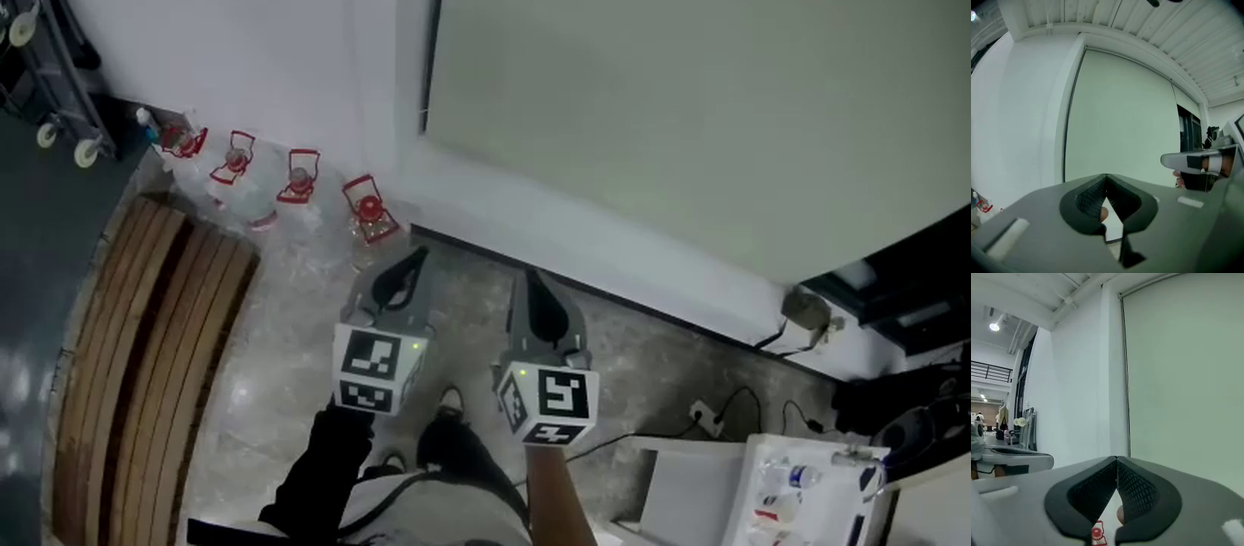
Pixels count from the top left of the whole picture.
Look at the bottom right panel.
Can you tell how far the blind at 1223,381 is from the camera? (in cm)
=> about 39.2 cm
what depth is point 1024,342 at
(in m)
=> about 3.776 m
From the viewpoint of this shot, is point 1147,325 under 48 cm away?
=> no
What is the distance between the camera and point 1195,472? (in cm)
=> about 45.5 cm
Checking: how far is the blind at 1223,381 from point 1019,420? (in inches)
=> about 76.6 in
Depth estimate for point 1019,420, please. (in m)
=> about 1.261 m
